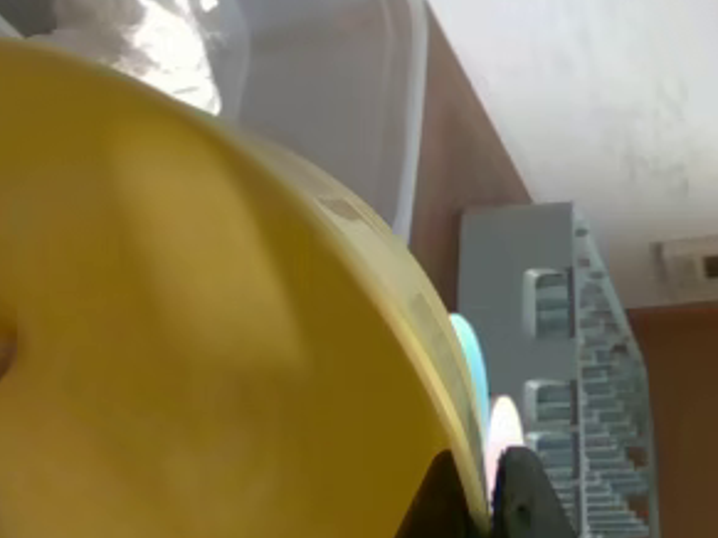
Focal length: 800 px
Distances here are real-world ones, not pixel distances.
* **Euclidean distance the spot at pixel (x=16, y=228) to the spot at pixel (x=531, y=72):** 27.5 inches
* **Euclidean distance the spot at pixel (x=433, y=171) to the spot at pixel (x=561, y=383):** 8.0 inches
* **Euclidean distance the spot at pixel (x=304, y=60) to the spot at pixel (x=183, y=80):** 3.8 inches
